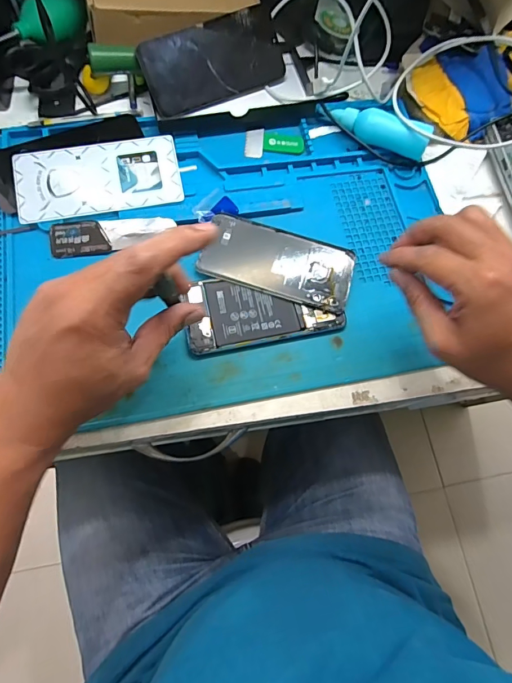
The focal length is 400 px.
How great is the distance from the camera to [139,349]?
0.871 ft

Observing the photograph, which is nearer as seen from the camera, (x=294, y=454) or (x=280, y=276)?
(x=280, y=276)

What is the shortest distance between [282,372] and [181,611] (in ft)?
0.939

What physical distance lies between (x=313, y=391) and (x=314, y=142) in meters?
0.280

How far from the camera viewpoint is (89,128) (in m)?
0.408

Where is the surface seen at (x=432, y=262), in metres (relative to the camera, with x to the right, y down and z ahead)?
(0.123, -0.055, 0.282)

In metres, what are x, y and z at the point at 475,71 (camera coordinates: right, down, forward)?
(0.260, -0.320, 0.470)

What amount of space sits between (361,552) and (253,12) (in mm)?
614

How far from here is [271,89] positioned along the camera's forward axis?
0.449m

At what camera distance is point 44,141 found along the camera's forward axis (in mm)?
400

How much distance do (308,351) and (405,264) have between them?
12.1 centimetres

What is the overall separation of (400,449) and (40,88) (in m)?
1.153

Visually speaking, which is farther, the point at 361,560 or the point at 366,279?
the point at 361,560

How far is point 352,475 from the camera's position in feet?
1.742

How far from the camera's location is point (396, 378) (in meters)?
0.391

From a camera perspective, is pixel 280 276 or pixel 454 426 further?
pixel 454 426

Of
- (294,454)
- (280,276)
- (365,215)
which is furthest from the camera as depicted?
(294,454)

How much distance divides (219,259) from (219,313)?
56 mm

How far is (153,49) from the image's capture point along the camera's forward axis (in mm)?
395

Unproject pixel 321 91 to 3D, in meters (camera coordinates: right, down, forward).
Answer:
(0.069, -0.266, 0.417)

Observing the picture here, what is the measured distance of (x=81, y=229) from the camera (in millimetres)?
379

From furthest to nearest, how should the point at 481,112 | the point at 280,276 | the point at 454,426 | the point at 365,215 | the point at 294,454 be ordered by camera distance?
the point at 454,426, the point at 294,454, the point at 481,112, the point at 365,215, the point at 280,276

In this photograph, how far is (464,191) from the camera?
452 mm
